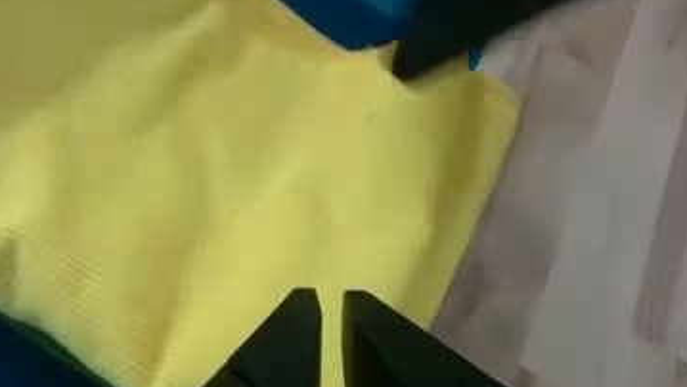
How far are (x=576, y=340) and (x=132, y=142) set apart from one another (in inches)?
8.27

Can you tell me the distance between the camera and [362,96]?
20.5 cm

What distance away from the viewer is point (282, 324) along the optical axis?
3.46 inches

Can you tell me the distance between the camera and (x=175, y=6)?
20.5 cm

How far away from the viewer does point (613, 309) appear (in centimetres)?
29.6

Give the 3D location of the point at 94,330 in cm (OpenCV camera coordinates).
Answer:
(-6.3, 3.5, 15.1)

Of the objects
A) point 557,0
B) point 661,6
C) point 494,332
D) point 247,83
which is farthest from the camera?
point 661,6

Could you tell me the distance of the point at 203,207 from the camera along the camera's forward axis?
18.3 centimetres

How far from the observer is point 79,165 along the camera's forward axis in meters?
0.171

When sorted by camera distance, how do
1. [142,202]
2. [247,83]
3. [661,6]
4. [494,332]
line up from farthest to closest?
[661,6], [494,332], [247,83], [142,202]

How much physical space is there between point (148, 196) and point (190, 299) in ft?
0.112

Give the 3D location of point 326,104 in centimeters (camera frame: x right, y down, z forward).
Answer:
(-0.6, -2.9, 20.7)

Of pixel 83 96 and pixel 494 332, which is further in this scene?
pixel 494 332

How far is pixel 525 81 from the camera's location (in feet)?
1.090

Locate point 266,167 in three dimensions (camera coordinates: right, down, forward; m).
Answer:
(-0.024, -0.008, 0.193)

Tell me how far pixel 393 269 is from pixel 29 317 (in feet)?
0.324

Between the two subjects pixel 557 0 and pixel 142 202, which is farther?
pixel 142 202

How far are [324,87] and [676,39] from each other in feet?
0.878

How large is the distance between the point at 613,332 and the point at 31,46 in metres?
0.265

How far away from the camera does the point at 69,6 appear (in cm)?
18.1

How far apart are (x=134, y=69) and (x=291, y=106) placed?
0.052m

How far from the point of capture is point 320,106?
20.7 cm

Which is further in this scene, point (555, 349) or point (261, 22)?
point (555, 349)
